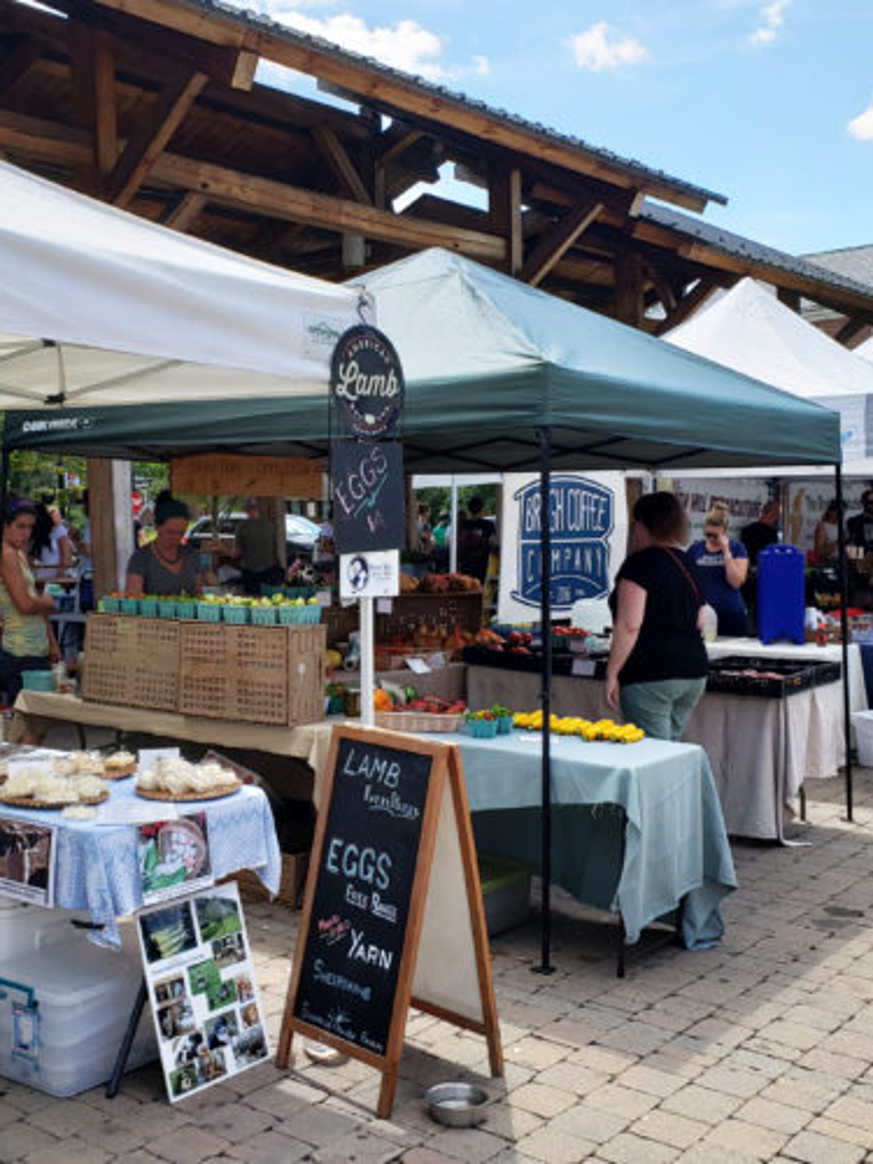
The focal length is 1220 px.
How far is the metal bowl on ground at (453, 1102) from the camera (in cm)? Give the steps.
Opposite edges: (425, 1098), (488, 1098)
Physical span: about 18.0 cm
Span in pixels = 488 - 425 = 63 px
Depth = focal length * physical span / span in pixels = 1220 * 18.0 / 63 = 348.6 cm
